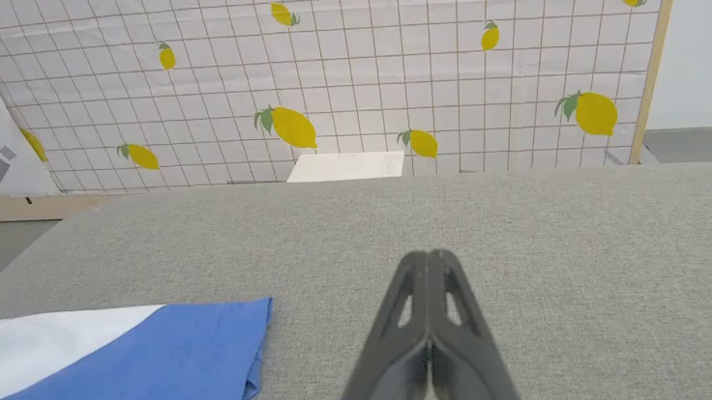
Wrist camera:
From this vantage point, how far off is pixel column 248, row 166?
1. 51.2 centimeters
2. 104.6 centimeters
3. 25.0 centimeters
2
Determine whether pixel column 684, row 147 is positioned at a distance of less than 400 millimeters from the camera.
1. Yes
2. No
2
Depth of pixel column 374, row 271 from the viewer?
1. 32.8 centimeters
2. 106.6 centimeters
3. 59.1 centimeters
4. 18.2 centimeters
1
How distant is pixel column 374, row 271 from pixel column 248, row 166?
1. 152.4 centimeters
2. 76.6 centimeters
2
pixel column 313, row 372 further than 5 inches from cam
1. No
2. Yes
2
